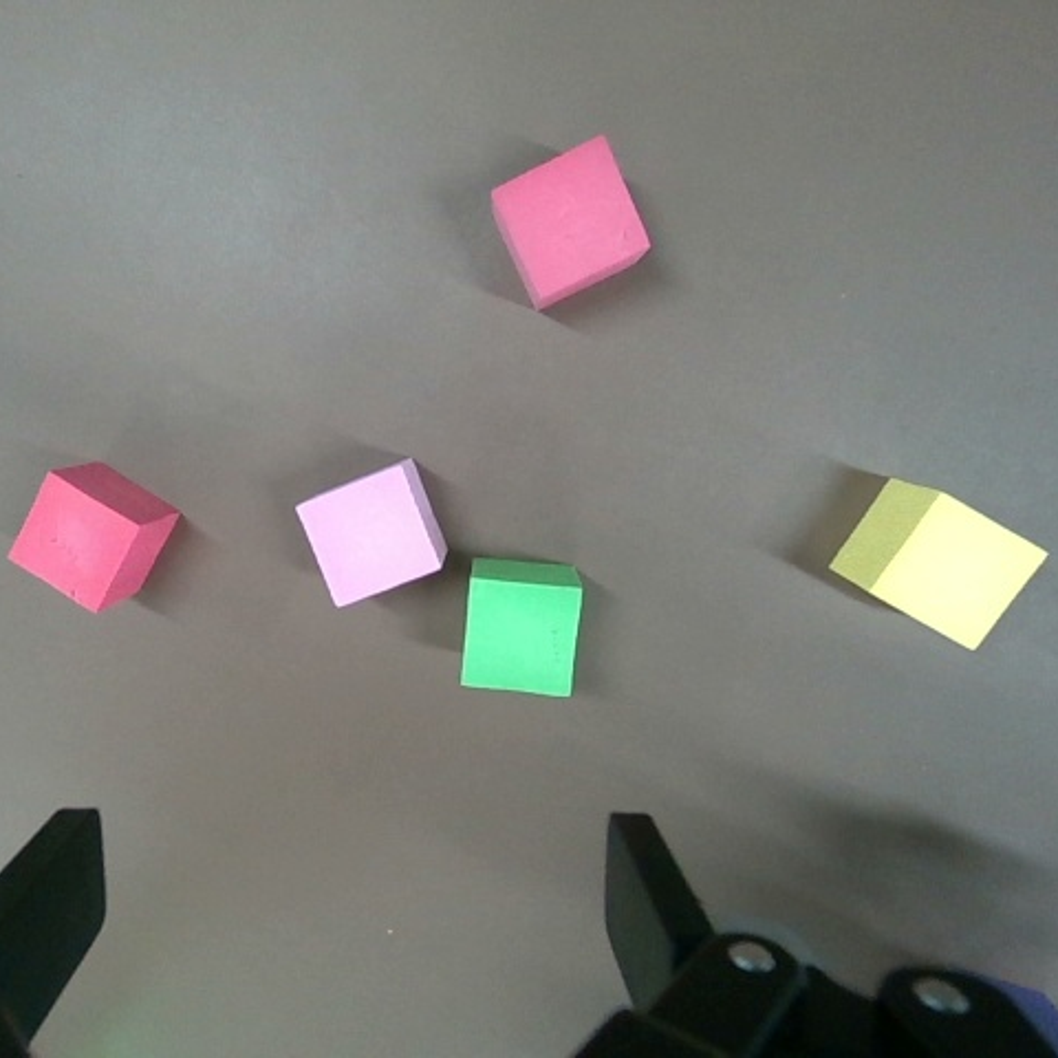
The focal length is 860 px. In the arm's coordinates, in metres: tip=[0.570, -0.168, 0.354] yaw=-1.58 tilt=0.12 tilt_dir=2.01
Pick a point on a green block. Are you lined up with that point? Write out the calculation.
Green block: at (525, 605)
Spot straight below the gripper: (457, 556)
Error right in the image ~ 0.040 m
Error up in the image ~ -0.016 m
Image right, in the arm's axes = (cos(yaw), sin(yaw)) = (cos(-1.58), sin(-1.58)) = (-0.009, -1.000)
Image up, in the arm's axes = (-sin(yaw), cos(yaw)) = (1.000, -0.009)
Move = error right * image right + error up * image up = 0.040 * (-0.009, -1.000) + (-0.016) * (1.000, -0.009) = (-0.016, -0.040) m
New position = tip + move = (0.570, -0.168) + (-0.016, -0.040) = (0.554, -0.208) m
Distance to move = sqrt((-0.016)**2 + (-0.040)**2) = 0.043 m
Lined up (within 0.02 m)? 0.043 >= 0.02, so no
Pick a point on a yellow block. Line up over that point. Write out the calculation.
Yellow block: at (937, 560)
Spot straight below the gripper: (457, 556)
Error right in the image ~ 0.246 m
Error up in the image ~ 0.009 m
Image right, in the arm's axes = (cos(yaw), sin(yaw)) = (cos(-1.58), sin(-1.58)) = (-0.009, -1.000)
Image up, in the arm's axes = (-sin(yaw), cos(yaw)) = (1.000, -0.009)
Move = error right * image right + error up * image up = 0.246 * (-0.009, -1.000) + 0.009 * (1.000, -0.009) = (0.007, -0.246) m
New position = tip + move = (0.570, -0.168) + (0.007, -0.246) = (0.577, -0.414) m
Distance to move = sqrt(0.007**2 + (-0.246)**2) = 0.246 m
Lined up to begin with (within 0.02 m)? 0.246 >= 0.02, so no
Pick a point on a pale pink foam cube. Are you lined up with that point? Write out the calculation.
Pale pink foam cube: at (569, 221)
Spot straight below the gripper: (457, 556)
Error right in the image ~ 0.060 m
Error up in the image ~ 0.180 m
Image right, in the arm's axes = (cos(yaw), sin(yaw)) = (cos(-1.58), sin(-1.58)) = (-0.009, -1.000)
Image up, in the arm's axes = (-sin(yaw), cos(yaw)) = (1.000, -0.009)
Move = error right * image right + error up * image up = 0.060 * (-0.009, -1.000) + 0.180 * (1.000, -0.009) = (0.179, -0.062) m
New position = tip + move = (0.570, -0.168) + (0.179, -0.062) = (0.749, -0.230) m
Distance to move = sqrt(0.179**2 + (-0.062)**2) = 0.189 m
Lined up (within 0.02 m)? 0.189 >= 0.02, so no
